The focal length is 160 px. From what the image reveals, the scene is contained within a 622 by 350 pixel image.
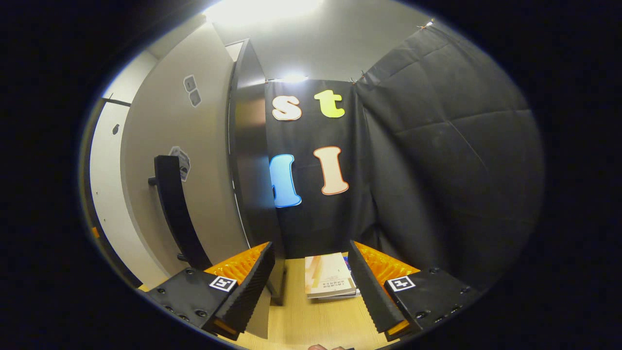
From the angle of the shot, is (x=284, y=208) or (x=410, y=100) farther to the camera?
(x=284, y=208)

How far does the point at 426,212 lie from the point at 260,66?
1.058 m

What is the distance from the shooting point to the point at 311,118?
3.024 feet

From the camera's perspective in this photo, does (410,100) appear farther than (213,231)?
Yes

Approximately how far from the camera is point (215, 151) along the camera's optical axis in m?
0.250

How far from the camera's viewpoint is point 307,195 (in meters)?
0.868

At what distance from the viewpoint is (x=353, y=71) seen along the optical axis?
3.400 ft

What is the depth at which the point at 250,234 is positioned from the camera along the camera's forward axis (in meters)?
0.329

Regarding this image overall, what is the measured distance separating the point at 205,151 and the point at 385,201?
0.881 metres

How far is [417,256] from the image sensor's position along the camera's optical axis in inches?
22.51

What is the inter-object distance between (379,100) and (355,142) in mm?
361

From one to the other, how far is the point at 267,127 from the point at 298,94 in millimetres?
366

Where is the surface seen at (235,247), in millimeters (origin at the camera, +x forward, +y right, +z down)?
(271, -163, 165)

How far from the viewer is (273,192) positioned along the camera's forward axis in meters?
0.770

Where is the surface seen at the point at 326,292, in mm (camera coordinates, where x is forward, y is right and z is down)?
(410, 49, 458)

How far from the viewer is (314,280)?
18.35 inches

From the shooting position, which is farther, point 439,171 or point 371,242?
point 371,242
